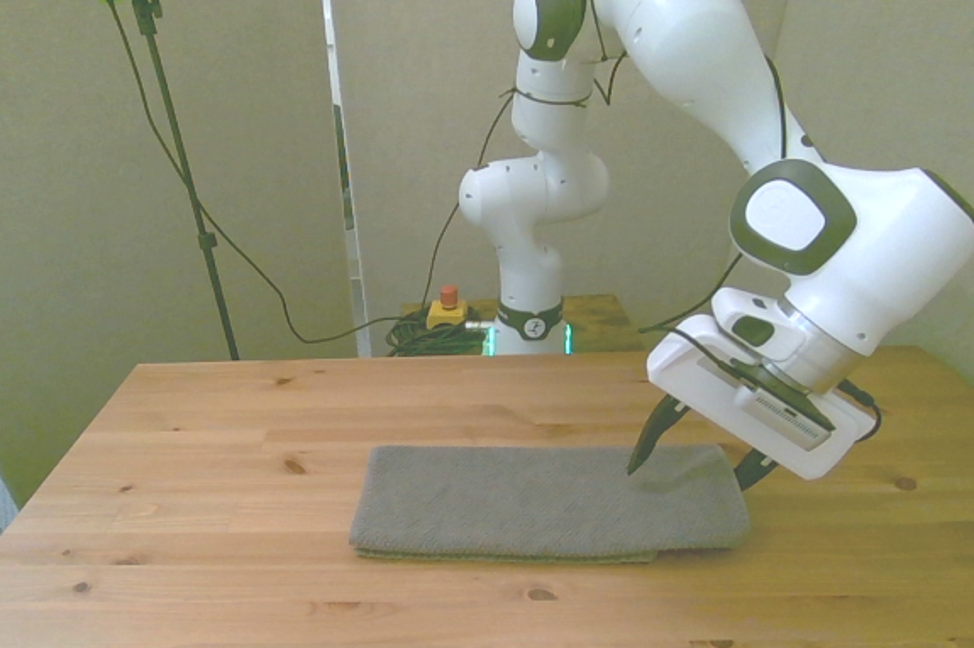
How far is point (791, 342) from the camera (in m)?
0.555
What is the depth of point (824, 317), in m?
0.542
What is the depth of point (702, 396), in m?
0.616
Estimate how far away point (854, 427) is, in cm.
59.6
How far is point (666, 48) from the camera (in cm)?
64.4
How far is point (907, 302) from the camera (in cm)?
51.8
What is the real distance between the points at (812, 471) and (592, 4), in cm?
54.8
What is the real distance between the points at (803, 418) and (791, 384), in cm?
4.7
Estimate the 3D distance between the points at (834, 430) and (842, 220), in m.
0.190
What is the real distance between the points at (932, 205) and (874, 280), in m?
0.062
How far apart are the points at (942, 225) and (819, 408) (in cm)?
17.4
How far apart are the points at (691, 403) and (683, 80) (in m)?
0.322
